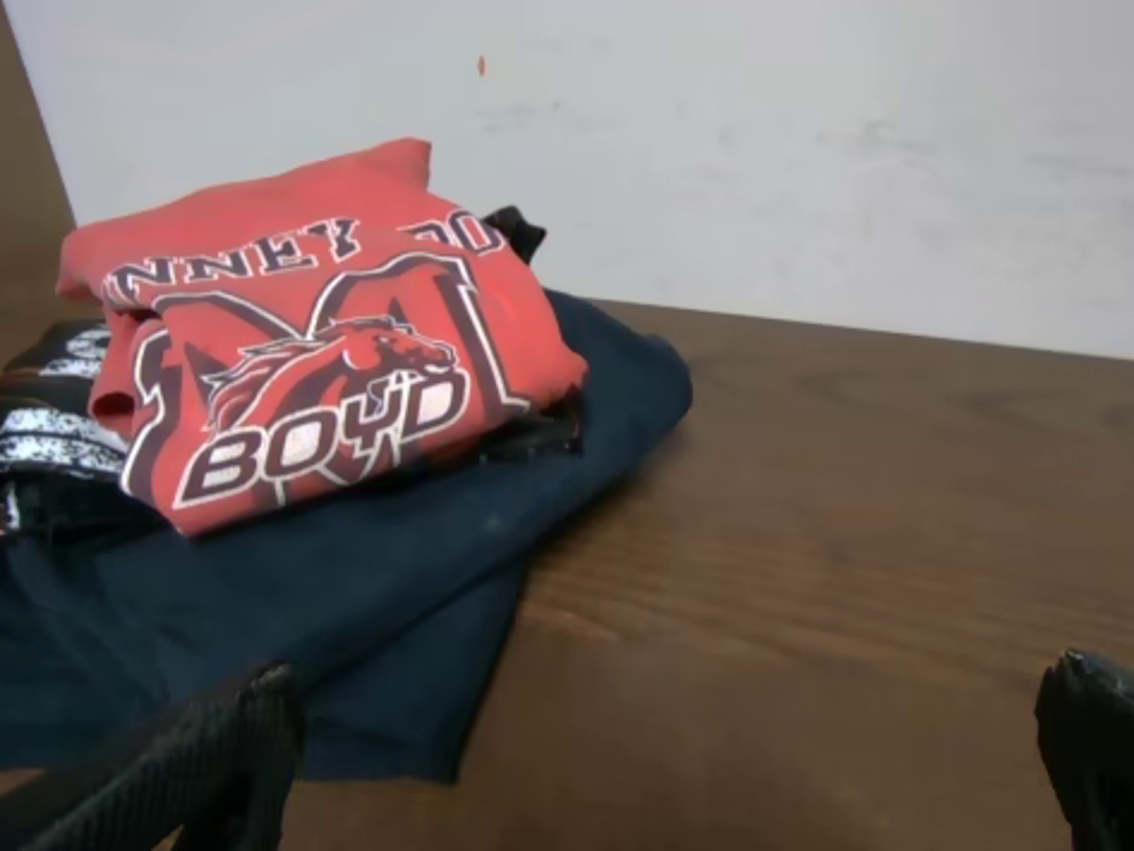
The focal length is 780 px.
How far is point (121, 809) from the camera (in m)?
0.064
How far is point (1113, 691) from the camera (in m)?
0.082
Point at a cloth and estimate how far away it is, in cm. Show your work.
Position in the image: (336, 339)
Endpoints: (93, 394), (522, 261)
Span in pixels = sqrt((522 - 93)**2 + (394 - 261)**2) = 449 px
Actual span ~ 15.9 cm
Depth = focal length * actual span / span in pixels = 780 * 15.9 / 449 = 27.6 cm
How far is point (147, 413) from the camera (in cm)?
26.1
